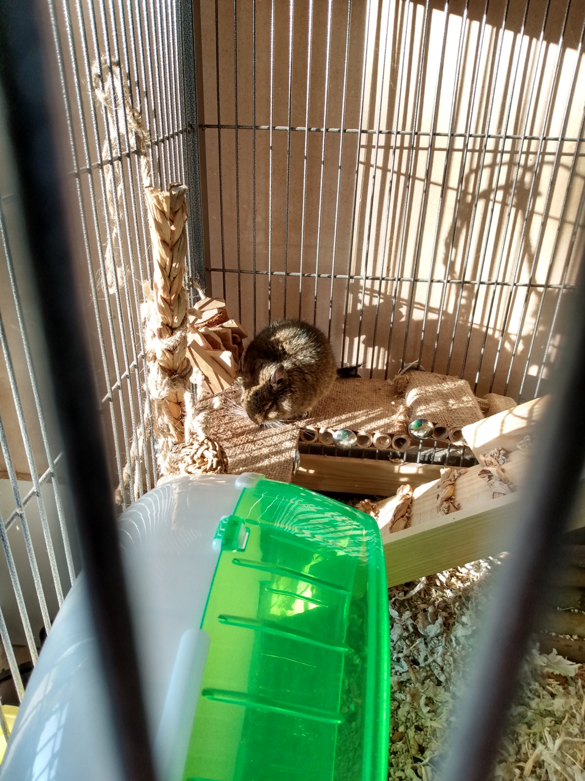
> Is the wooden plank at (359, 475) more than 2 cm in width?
Yes
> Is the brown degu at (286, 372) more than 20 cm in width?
No
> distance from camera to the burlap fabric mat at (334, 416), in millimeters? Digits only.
756
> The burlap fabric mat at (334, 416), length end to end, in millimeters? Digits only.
321
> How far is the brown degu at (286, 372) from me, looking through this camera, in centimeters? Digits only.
70.8
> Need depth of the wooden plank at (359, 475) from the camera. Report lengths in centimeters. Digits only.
69.2
